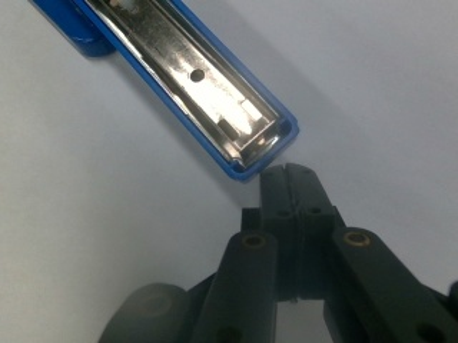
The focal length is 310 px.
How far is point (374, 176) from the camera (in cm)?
11.8
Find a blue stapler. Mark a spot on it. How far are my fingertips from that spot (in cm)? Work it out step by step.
Where the fingertips would meet: pixel (281, 189), depth ~ 11.2 cm
Blue stapler: pixel (239, 122), depth ~ 8.5 cm
Forward = object depth - fingertip depth = 8.5 - 11.2 = -2.7 cm
Right of the fingertips ~ -1.4 cm
Down from the fingertips ~ -2.0 cm
Distance = sqrt(forward**2 + right**2 + down**2) = sqrt((-2.7)**2 + (-1.4)**2 + (-2.0)**2) = 3.6 cm
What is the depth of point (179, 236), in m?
0.12
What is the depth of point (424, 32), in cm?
12.4
